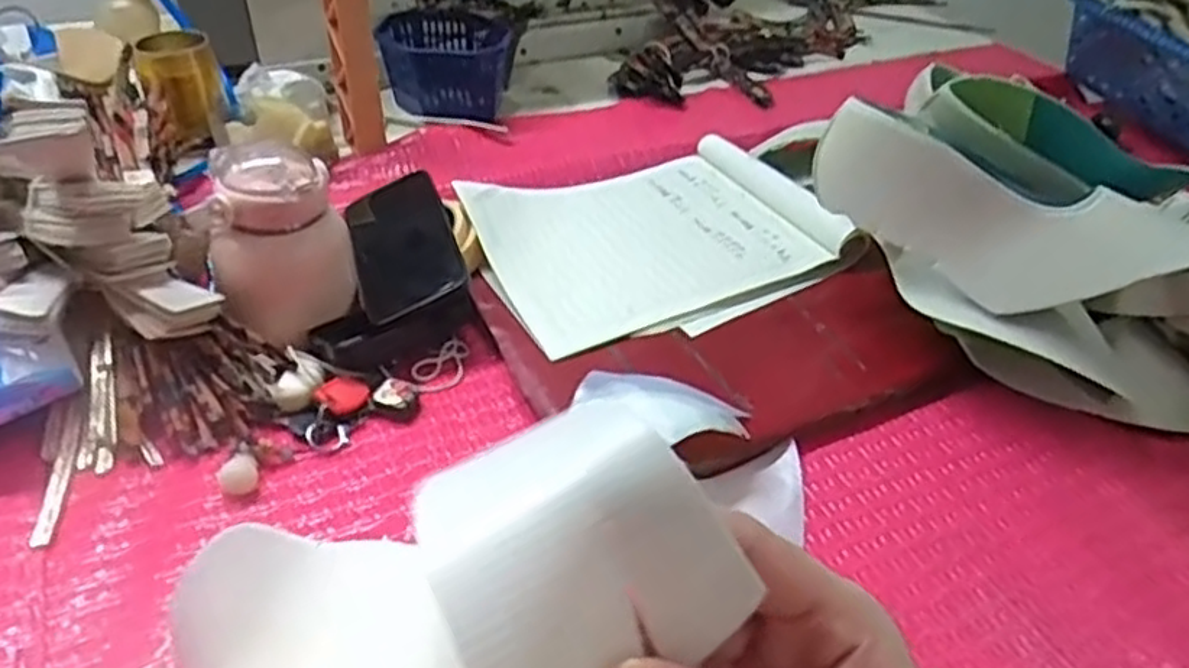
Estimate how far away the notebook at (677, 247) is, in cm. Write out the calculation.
Opposite edges: (493, 286), (851, 222)
Real size ≈ 28.8 cm
Size in the image = √((851 - 493)² + (286 - 222)²) = 364 px
Focal length ≈ 880 px
Distance = focal length · real size / size in the image = 880 · 28.8 / 364 = 69.6 cm
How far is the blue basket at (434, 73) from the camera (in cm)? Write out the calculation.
Opposite edges: (374, 38), (512, 38)
Real size ≈ 13.7 cm
Size in the image = 512 - 374 = 138 px
Distance = focal length · real size / size in the image = 880 · 13.7 / 138 = 87.4 cm
